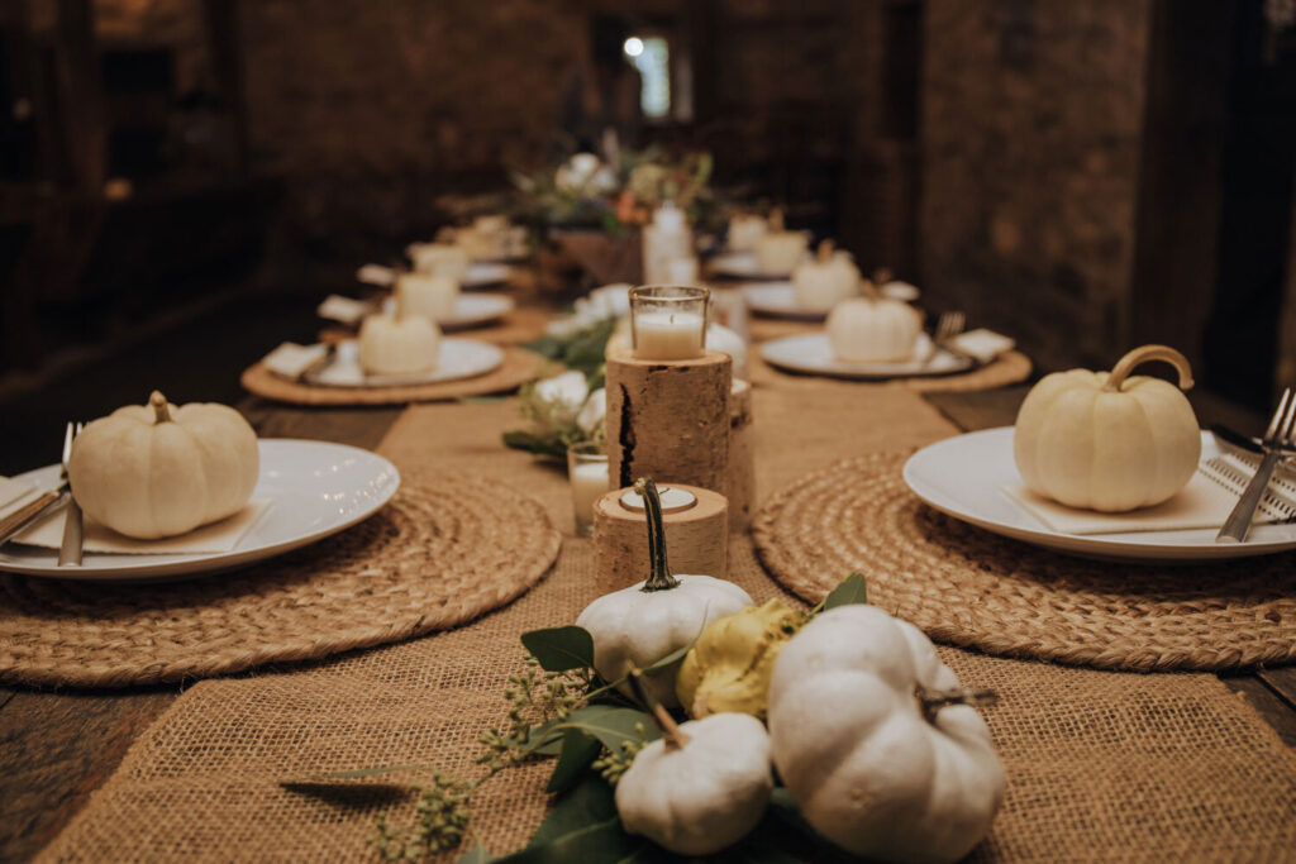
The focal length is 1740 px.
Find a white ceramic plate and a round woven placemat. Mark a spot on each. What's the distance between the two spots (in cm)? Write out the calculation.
White ceramic plate: at (828, 364), depth ≈ 207.6 cm
Round woven placemat: at (443, 390), depth ≈ 198.7 cm
Gap across the image ≈ 45.1 cm
Depth gap = 207.6 − 198.7 = 8.9 cm
Distance = √(gap across the image² + depth gap²) = √(45.1² + 8.9²) = 46.0 cm
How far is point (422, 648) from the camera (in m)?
1.231
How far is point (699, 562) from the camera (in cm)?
119.0
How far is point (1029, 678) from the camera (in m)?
1.154
